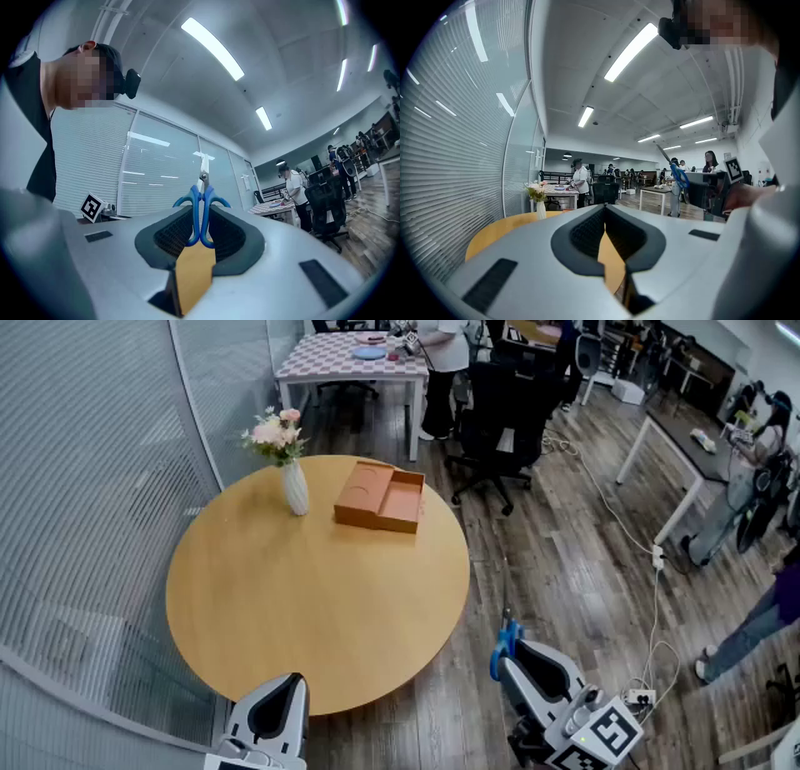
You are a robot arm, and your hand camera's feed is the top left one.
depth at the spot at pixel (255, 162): 151 inches.
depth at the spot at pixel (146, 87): 54 inches.
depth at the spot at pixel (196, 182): 52 inches.
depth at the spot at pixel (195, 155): 60 inches.
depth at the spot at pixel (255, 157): 153 inches.
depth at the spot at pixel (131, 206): 26 inches.
